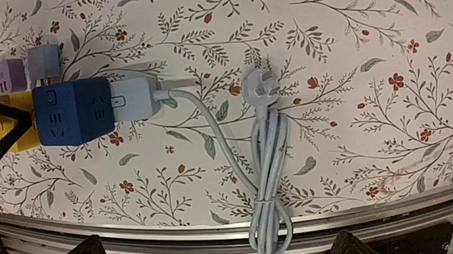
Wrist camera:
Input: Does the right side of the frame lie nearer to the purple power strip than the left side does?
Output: no
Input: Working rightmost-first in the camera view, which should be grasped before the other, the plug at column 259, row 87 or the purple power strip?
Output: the plug
